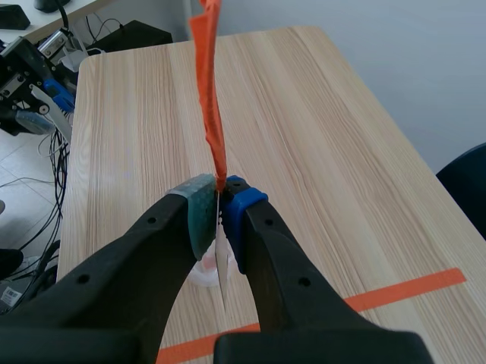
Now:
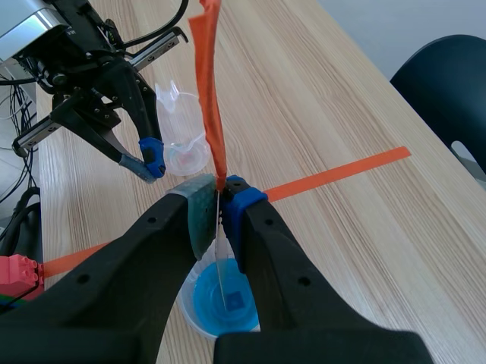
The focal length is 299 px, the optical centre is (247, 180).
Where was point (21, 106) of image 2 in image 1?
[60, 146]
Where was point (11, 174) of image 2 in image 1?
[44, 208]
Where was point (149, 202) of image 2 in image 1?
hidden
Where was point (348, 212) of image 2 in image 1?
hidden
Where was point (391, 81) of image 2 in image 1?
[440, 175]
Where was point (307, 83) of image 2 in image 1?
[347, 176]
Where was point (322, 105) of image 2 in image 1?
[363, 205]
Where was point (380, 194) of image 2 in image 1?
[428, 332]
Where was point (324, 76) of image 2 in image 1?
[366, 170]
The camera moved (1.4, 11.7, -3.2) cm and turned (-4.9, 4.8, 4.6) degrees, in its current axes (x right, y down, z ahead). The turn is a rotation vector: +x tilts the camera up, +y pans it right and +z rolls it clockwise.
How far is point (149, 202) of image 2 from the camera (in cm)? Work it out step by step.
In image 1: hidden, so can't triangulate
Depth by eye ≈ 41.7 cm
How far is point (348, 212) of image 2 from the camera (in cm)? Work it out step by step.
In image 1: hidden, so can't triangulate
Depth by eye ≈ 40.8 cm
